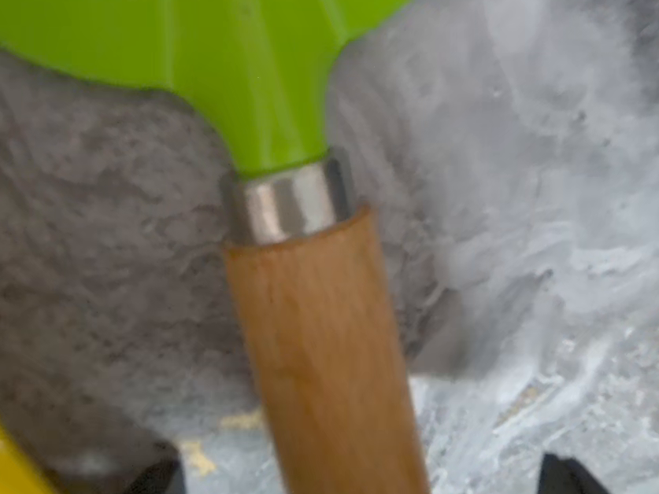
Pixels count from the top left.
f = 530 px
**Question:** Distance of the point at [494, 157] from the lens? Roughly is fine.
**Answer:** Depth: 9 cm.

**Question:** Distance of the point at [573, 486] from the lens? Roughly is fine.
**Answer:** Depth: 8 cm.

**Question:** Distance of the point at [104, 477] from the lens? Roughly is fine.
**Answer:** Depth: 10 cm.

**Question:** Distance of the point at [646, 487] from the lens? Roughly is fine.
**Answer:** Depth: 14 cm.

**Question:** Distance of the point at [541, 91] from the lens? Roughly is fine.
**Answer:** Depth: 9 cm.

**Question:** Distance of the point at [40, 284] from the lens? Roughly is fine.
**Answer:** Depth: 8 cm.

